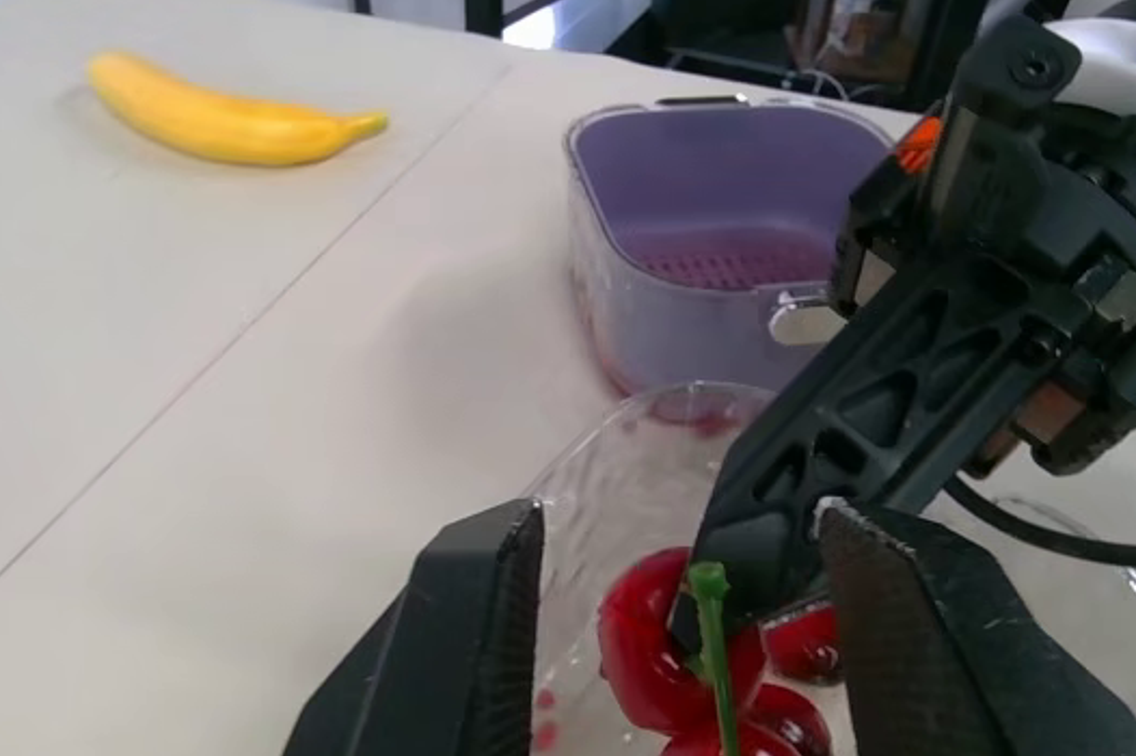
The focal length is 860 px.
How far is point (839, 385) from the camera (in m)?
0.121
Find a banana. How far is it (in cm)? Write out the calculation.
Position in the image: (201, 122)
Edge pixels: (96, 90), (345, 146)
Span in the image = √((345 - 96)² + (146 - 90)²) = 255 px
Real span ≈ 15.0 cm
Depth = focal length · real span / span in the image = 860 · 15.0 / 255 = 50.6 cm
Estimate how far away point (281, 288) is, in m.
0.396
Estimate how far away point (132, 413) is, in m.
0.333
